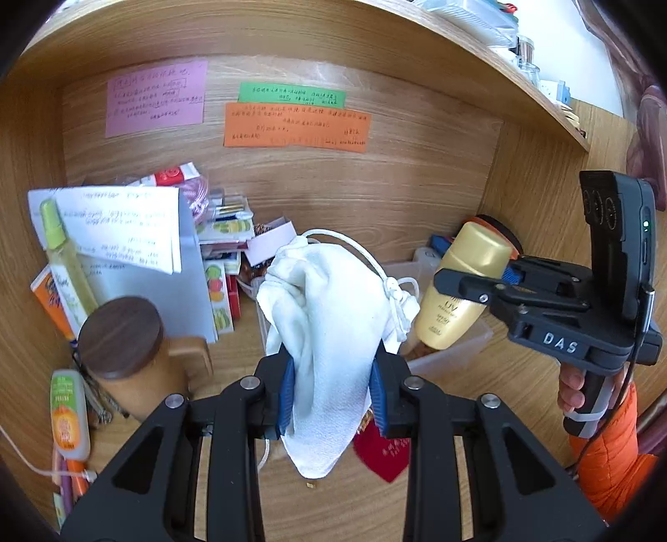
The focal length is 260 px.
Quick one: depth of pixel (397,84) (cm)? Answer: 30.6 cm or so.
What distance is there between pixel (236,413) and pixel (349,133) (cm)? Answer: Around 37.1 cm, point to point.
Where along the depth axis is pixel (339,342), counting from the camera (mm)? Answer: Roughly 87 mm from the viewpoint.
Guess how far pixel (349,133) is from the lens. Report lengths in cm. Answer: Pixel (349,133) sits about 33.9 cm away.
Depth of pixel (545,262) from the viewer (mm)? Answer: The depth is 158 mm.
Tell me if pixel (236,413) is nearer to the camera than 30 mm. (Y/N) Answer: N
